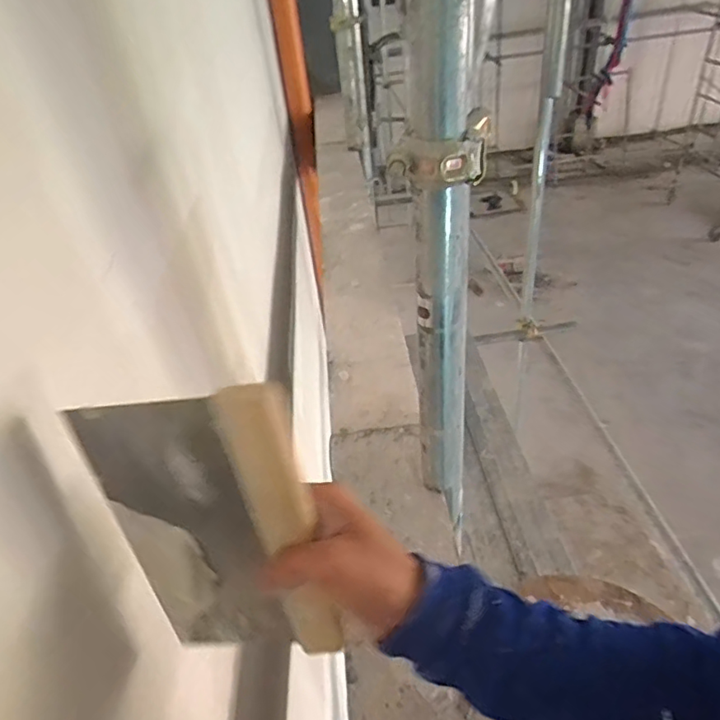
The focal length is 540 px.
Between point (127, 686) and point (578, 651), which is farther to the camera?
point (127, 686)

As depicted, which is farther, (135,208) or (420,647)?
(135,208)

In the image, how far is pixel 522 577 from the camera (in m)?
1.447

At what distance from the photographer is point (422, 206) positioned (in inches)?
19.48

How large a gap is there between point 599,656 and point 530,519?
4.541 ft

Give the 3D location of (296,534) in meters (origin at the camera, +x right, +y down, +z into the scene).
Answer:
(-0.035, 0.097, 0.303)

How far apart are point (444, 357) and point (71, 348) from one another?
0.379 metres

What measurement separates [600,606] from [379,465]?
3.197 feet

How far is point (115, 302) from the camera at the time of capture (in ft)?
1.313

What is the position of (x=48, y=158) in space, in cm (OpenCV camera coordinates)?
(-19.1, -12.4, 33.3)

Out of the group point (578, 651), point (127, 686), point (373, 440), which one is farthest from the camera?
point (373, 440)

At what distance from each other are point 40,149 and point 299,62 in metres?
2.129

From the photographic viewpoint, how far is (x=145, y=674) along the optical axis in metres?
0.377

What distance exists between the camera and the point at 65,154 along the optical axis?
1.158 feet

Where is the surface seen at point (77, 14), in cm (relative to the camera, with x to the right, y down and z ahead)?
(-20.8, -25.5, 40.0)

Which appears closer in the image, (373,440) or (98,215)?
(98,215)

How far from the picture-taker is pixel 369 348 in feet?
3.254

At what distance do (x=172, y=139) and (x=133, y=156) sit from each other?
13.5cm

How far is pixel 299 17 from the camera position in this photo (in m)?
2.082

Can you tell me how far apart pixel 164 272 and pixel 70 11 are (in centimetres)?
20.9

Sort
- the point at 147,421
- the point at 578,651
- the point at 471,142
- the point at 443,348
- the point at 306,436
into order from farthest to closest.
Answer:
1. the point at 306,436
2. the point at 443,348
3. the point at 471,142
4. the point at 578,651
5. the point at 147,421

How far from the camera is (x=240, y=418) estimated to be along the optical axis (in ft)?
0.874

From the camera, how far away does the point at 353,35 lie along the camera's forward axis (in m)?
1.683
